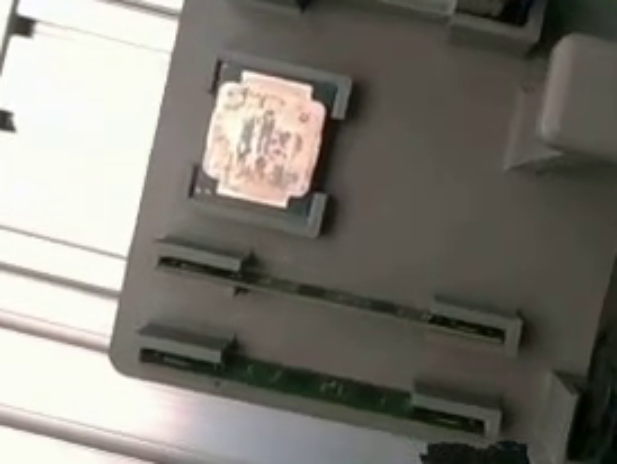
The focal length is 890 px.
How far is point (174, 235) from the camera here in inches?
14.54

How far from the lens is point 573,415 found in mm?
318

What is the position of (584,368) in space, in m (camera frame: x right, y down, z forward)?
(0.111, 0.055, 0.350)

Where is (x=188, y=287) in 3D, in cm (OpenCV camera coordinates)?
(-4.8, 2.2, 37.0)

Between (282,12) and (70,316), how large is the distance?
0.154 m

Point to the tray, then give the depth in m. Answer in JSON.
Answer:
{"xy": [449, 217], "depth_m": 0.356}

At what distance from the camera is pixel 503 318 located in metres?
0.337

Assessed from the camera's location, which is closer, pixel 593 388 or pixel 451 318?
pixel 593 388

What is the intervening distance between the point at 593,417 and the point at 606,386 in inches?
0.59

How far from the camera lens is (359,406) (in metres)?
0.348

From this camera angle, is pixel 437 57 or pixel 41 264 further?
pixel 41 264

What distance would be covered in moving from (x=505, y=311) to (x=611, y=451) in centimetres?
8.2

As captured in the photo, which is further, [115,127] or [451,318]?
[115,127]

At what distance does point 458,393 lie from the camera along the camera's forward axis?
0.353 m

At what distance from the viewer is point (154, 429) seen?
1.257ft

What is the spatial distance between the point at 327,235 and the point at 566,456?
12.6 cm

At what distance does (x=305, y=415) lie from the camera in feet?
1.221

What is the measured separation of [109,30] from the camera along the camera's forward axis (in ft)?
1.240
